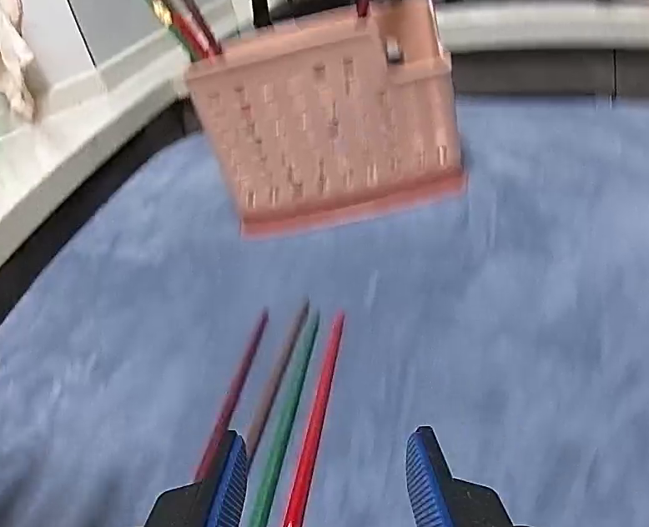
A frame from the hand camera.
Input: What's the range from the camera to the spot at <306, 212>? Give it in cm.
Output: 39.8 cm
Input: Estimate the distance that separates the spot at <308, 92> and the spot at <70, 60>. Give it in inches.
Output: 27.1 in
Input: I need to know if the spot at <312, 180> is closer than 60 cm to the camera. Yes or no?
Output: Yes
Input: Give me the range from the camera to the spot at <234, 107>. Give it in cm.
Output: 34.7 cm
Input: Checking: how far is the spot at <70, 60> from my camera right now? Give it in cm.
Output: 80.1 cm
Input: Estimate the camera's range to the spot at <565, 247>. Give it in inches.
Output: 12.4 in
